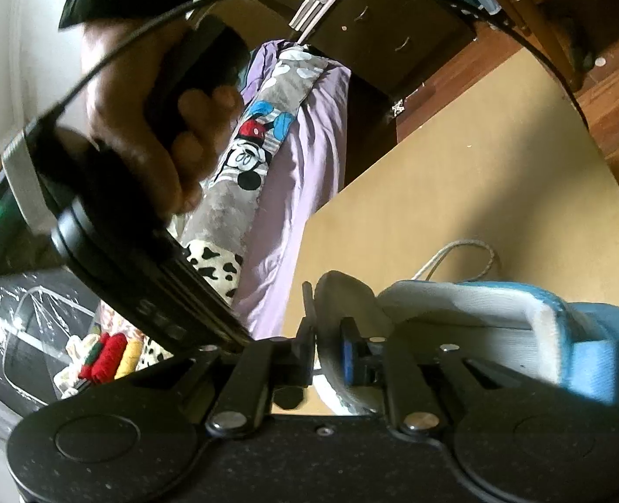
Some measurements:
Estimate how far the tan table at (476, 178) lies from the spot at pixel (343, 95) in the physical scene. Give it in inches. 35.3 inches
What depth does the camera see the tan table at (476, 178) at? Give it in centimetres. 28.4 centimetres
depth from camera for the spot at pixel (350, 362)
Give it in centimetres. 10.6 centimetres
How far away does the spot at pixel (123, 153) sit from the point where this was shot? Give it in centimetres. 11.7 centimetres
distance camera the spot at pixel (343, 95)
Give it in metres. 1.044 metres
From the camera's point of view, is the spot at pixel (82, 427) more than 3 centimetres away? Yes
